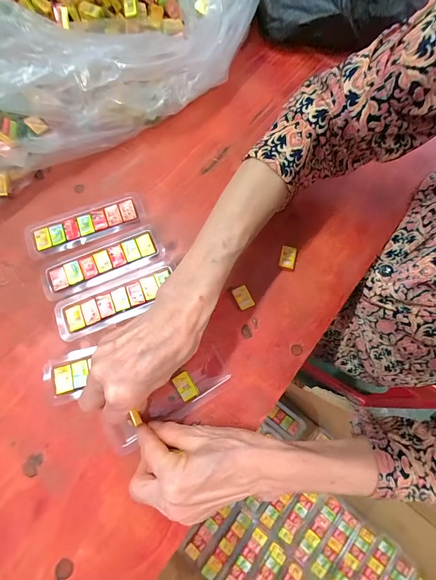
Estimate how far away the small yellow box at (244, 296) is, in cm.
31.6
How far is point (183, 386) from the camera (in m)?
0.29
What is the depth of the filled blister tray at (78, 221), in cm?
34.0
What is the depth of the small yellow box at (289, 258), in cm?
33.0
